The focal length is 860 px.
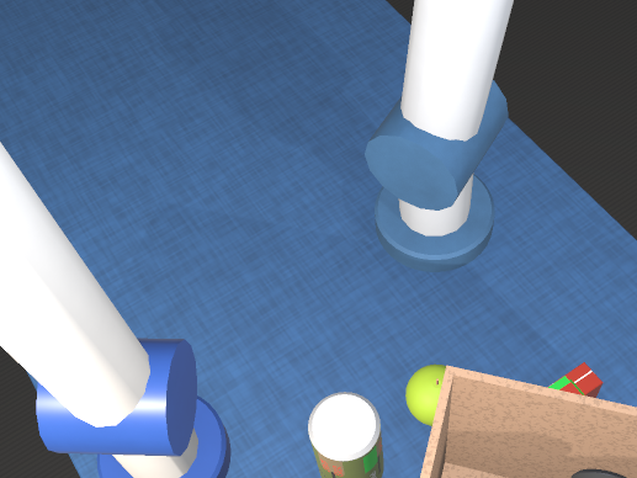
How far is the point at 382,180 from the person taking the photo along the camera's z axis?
90.3cm

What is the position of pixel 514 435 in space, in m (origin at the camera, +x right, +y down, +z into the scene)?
(0.174, 0.175, 0.752)

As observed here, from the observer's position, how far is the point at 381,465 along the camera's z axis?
83.3cm

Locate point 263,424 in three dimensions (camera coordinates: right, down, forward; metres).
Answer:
(-0.059, 0.197, 0.908)

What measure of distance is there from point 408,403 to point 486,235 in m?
0.224

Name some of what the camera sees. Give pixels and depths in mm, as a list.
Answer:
- can (348,444): 761 mm

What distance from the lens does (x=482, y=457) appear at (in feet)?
2.696

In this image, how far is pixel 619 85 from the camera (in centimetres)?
209.8

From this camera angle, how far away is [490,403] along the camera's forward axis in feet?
2.324

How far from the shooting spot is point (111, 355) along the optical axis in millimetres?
630

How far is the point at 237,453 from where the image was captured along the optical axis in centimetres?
89.3

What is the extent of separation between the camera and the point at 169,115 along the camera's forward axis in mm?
1160

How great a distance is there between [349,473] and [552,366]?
0.268 metres
